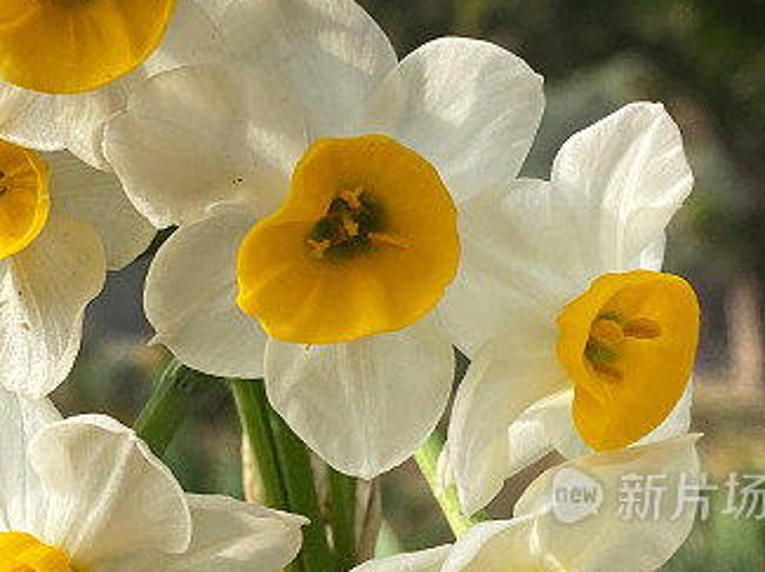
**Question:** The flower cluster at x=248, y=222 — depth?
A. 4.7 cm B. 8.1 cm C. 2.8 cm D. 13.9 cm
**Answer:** D.

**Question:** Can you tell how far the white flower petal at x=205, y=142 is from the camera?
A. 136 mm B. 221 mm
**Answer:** A.

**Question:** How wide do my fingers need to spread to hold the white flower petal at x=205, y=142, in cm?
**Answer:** 1.5 cm.

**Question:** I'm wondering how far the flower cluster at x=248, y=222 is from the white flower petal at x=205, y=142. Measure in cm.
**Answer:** 0.7 cm.

